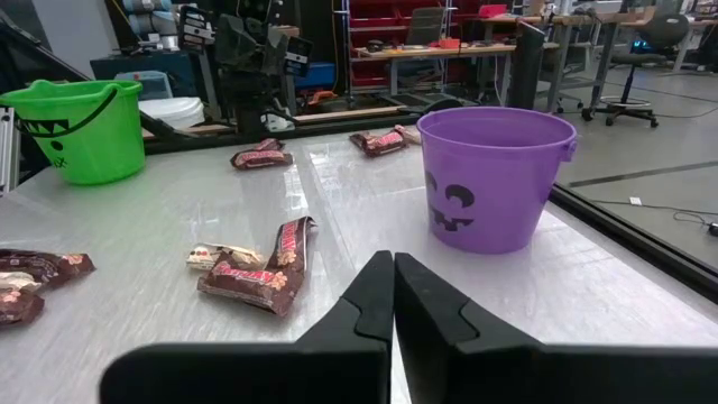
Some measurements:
- Would a 40 centimetres advance of the TCP along its approach vector fall short of the dark brown candy bar at column 53, row 268?
- Nope.
- Based on the wrist camera, what up or down move of the end effector aligns it with the dark brown candy bar at column 53, row 268?
- 11.8 centimetres down.
- how far r the fingers from the purple bucket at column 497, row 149
- 22.0 centimetres.
- Relative to the hand, does the dark brown candy bar at column 53, row 268 fall on the left or right?
- Left.
